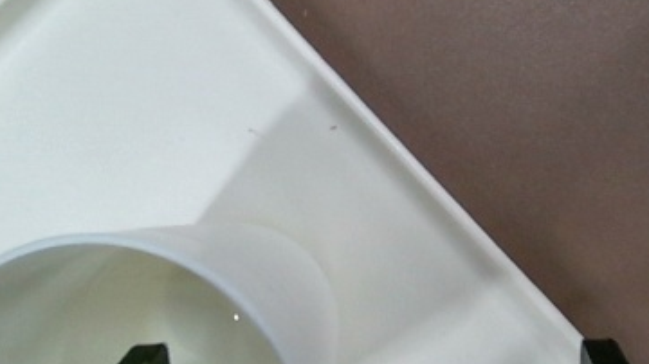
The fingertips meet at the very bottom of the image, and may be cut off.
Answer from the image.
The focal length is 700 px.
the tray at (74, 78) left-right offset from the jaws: 9 centimetres left
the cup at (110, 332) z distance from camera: 19 centimetres
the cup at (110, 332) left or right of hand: Left
